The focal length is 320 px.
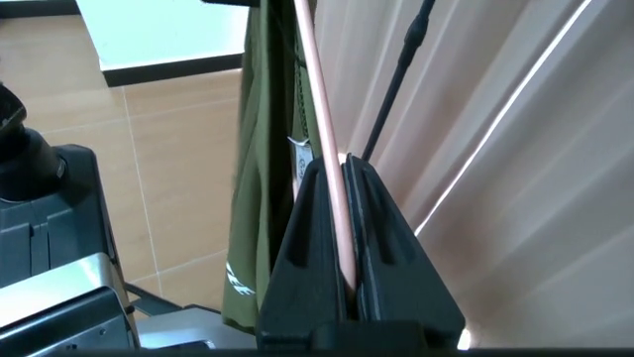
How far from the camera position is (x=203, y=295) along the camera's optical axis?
1.002 m

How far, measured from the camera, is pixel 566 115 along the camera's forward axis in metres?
0.524

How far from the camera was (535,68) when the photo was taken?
537 millimetres

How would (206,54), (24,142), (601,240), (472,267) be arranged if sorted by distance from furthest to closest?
1. (206,54)
2. (472,267)
3. (601,240)
4. (24,142)

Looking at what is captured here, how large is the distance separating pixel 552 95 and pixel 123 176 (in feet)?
4.497

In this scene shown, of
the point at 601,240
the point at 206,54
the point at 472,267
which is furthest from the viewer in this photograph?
the point at 206,54

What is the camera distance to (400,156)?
0.920 m

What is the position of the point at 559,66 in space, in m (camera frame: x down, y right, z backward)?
(-0.180, 0.391, -0.506)

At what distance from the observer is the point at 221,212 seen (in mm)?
1181

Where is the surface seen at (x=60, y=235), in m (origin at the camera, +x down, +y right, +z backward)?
(0.070, -0.318, -0.399)

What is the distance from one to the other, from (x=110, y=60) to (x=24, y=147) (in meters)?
1.426

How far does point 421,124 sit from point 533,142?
0.849 feet

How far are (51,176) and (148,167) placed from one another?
93.4 cm

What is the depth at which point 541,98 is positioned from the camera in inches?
21.51

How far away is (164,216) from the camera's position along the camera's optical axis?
116.1 cm

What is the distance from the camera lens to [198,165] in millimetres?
1312

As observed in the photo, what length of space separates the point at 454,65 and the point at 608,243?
421 millimetres

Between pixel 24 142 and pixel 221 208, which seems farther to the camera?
pixel 221 208

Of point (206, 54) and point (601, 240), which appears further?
point (206, 54)

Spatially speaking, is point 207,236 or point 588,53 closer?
point 588,53

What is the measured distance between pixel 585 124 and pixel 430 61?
0.318 m

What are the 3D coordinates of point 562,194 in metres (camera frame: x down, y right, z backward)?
(0.028, 0.454, -0.581)

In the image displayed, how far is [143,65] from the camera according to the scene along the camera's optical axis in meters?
1.571
